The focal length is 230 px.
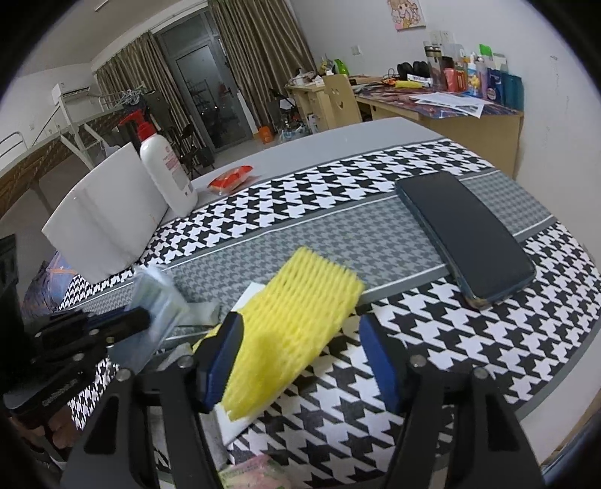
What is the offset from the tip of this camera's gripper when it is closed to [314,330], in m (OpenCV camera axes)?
(0.007, 0.006, -0.002)

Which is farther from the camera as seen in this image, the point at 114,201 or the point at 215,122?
the point at 215,122

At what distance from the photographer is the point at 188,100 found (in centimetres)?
275.6

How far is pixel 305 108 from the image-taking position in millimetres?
2152

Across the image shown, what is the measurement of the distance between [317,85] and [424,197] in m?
1.810

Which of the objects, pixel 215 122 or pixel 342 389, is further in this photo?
pixel 215 122

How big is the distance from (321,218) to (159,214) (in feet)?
1.027

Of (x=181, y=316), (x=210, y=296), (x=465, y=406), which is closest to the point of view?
(x=465, y=406)

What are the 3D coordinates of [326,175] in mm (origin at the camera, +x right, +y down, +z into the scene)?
(35, -108, 296)

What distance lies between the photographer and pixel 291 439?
10.4cm

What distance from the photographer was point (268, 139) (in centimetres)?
297.1

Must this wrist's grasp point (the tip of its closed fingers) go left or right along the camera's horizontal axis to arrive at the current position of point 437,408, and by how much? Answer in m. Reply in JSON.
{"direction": "right", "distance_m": 0.040}

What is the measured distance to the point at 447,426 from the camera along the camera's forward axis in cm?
8.2

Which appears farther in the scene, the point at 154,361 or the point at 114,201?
the point at 114,201

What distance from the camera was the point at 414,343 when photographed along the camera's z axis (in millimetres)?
125

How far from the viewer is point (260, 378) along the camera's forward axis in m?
0.116

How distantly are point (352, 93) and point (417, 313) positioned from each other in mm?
926

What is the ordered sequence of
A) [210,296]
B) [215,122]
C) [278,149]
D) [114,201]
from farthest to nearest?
[215,122] > [278,149] > [114,201] > [210,296]

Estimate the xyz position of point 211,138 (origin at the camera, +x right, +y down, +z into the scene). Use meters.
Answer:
(-1.520, -2.004, 3.336)

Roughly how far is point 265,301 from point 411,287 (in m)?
0.105

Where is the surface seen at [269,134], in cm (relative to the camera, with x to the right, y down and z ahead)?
(-45.1, -174.0, 293.7)

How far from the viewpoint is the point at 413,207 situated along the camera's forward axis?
0.633ft

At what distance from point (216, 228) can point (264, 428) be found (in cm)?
23.8

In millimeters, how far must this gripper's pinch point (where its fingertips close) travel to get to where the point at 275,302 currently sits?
28

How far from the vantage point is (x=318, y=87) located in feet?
4.410

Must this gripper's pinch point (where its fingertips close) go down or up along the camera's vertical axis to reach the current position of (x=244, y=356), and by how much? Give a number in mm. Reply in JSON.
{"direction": "down", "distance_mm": 25}

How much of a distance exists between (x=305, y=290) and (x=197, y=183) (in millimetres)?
406
